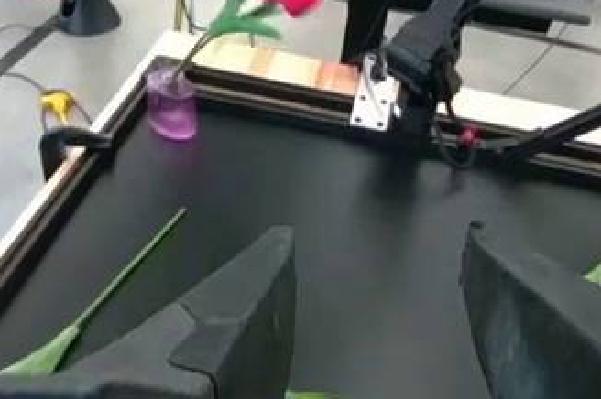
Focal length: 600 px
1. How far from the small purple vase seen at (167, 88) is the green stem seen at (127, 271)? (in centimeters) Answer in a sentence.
In the real scene, the green stem seen at (127, 271) and the small purple vase seen at (167, 88) are separated by 24.2 cm, point to point.
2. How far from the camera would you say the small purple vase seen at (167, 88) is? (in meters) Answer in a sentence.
The z-distance from the camera to the small purple vase seen at (167, 88) is 0.732 m.
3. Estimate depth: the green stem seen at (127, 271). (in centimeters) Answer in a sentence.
From the lens, the green stem seen at (127, 271) is about 59.2 cm away.
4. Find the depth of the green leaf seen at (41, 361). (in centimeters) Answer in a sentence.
Seen from the camera, the green leaf seen at (41, 361) lies at a depth of 49.7 cm.
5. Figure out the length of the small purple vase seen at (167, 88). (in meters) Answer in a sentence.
Judging from the image, the small purple vase seen at (167, 88) is about 0.093 m long.
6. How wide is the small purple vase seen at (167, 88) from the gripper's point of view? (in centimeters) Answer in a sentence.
For the small purple vase seen at (167, 88), the width is 5.7 cm.
